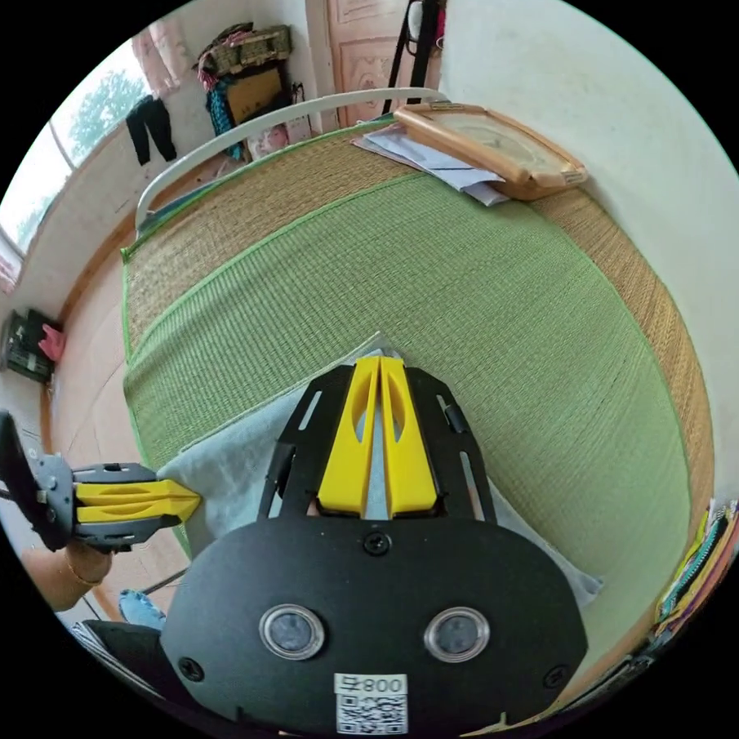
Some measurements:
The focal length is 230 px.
Find the distance between pixel column 506, row 380 and the camera. Roughly is fine.
The camera is 260mm from pixel column 506, row 380.
Find the distance between pixel column 357, row 196 and the camera. Roughly is fine.
The camera is 353mm from pixel column 357, row 196.
Find the distance between pixel column 411, row 321 and the camera. Roughly is fine.
The camera is 284mm from pixel column 411, row 321.
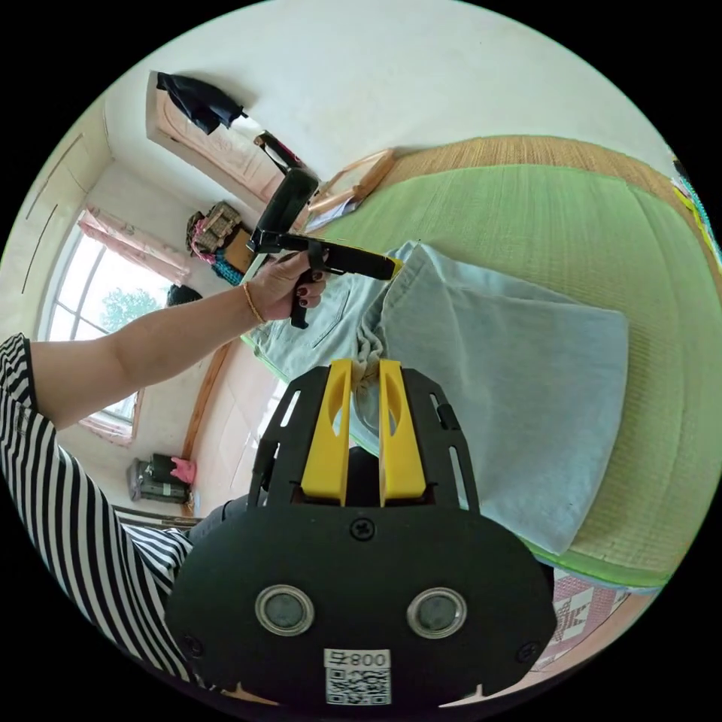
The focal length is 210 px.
Find the distance between pixel column 192, row 495 and the camera. Roughly is fine.
The camera is 2572mm from pixel column 192, row 495.
Find the distance between pixel column 502, row 244 and the camera. Roughly is fine.
The camera is 335mm from pixel column 502, row 244.
Find the distance between pixel column 326, row 327 and the camera. Roughly is fine.
The camera is 522mm from pixel column 326, row 327.
